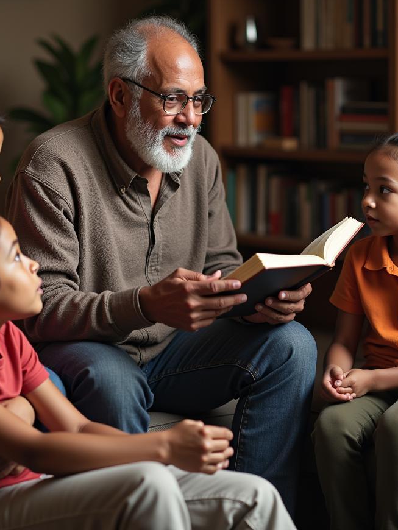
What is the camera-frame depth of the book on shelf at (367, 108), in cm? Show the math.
Edge pixels: (341, 108), (388, 108)
Actual size parallel to the image plane ≈ 17.5 cm
Size in pixels = 388 − 341 = 47 px
Focal length ≈ 850 px
Depth = focal length × actual size / size in pixels = 850 × 17.5 / 47 = 316.5 cm
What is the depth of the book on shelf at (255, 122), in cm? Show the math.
Edge pixels: (255, 91), (255, 145)
Actual size parallel to the image plane ≈ 22.1 cm
Size in pixels = 145 − 91 = 54 px
Depth = focal length × actual size / size in pixels = 850 × 22.1 / 54 = 347.9 cm
